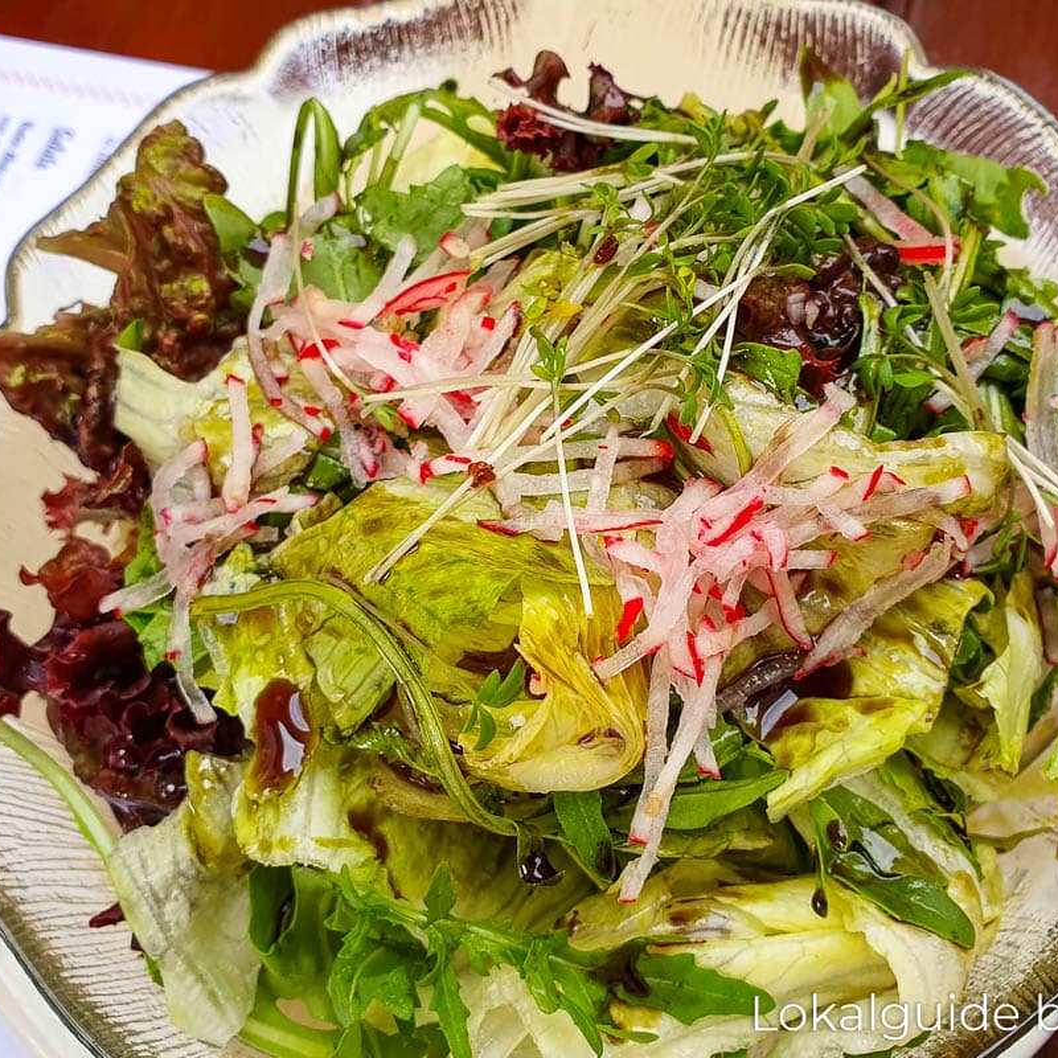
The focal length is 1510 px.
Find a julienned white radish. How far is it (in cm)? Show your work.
Pixel: (1046, 397)
Edge pixels: (1046, 320), (1046, 466)
Size in pixels = 466 − 320 = 146 px
True size ≈ 2.8 cm
Distance from the camera = focal length × true size ÷ size in pixels = 1510 × 2.8 ÷ 146 = 29.0 cm
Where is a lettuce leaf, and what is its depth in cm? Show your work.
Pixel: (482, 635)
Edge pixels: (332, 517), (638, 762)
Size in pixels = √((638 − 332)² + (762 − 517)²) = 392 px
True size ≈ 6.6 cm
Distance from the camera = focal length × true size ÷ size in pixels = 1510 × 6.6 ÷ 392 = 25.4 cm
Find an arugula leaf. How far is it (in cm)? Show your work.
Pixel: (885, 865)
Edge pixels: (810, 802), (974, 946)
Size in pixels = √((974 − 810)² + (946 − 802)²) = 218 px
True size ≈ 4.0 cm
Distance from the camera = focal length × true size ÷ size in pixels = 1510 × 4.0 ÷ 218 = 27.7 cm
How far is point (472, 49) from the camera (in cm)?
40.5
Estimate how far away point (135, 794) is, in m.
0.306
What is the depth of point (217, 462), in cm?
30.2
